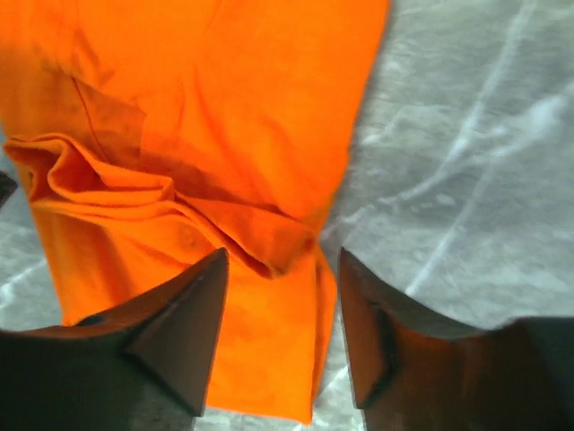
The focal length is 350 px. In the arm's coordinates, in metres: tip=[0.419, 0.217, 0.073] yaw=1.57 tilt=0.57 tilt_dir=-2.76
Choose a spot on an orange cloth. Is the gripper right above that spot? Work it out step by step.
Orange cloth: pixel (178, 129)
Spot straight below the gripper: (296, 233)
Gap right in the image: about -0.069 m
Gap up in the image: about 0.046 m
Image right, in the arm's axes = (cos(yaw), sin(yaw)) = (cos(1.57), sin(1.57)) = (0.001, 1.000)
Image up, in the arm's axes = (-sin(yaw), cos(yaw)) = (-1.000, 0.001)
Move = gap right * image right + gap up * image up = -0.069 * (0.001, 1.000) + 0.046 * (-1.000, 0.001) = (-0.046, -0.069) m
Goal = tip + move = (0.419, 0.217) + (-0.046, -0.069) = (0.373, 0.148) m
Length of the move = sqrt((-0.046)^2 + (-0.069)^2) = 0.083 m
Lined up (within 0.02 m)? 0.083 >= 0.02, so no
